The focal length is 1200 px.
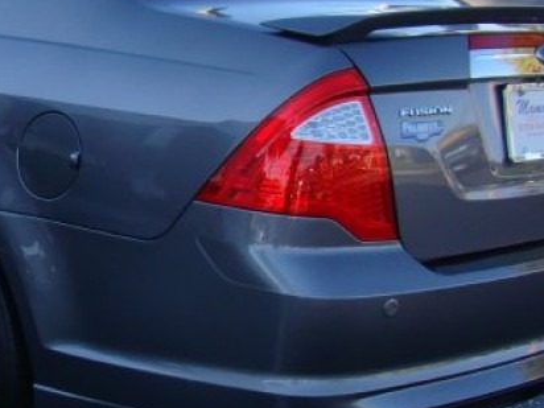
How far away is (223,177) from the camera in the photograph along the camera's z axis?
7.99ft

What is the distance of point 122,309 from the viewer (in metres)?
2.56

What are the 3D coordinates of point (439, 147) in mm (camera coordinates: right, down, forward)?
(348, -120, 2598)

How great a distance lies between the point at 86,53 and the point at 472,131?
865mm

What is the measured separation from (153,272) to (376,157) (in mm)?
515

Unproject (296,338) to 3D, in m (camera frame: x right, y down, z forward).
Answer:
(0.05, 0.27, 2.42)

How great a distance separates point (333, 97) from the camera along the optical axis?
2.45 metres

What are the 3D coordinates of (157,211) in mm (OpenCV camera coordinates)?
(-236, 17, 2493)

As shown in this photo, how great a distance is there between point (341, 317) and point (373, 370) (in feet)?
0.50

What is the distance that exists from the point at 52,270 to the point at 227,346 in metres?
0.45

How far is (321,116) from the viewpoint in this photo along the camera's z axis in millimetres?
2445

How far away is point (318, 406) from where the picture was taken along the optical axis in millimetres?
2453

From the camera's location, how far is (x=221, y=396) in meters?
2.49

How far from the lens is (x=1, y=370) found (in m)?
2.77

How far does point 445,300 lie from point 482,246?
0.21m

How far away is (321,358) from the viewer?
2443mm

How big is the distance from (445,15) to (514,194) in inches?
16.9

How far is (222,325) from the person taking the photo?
96.7 inches
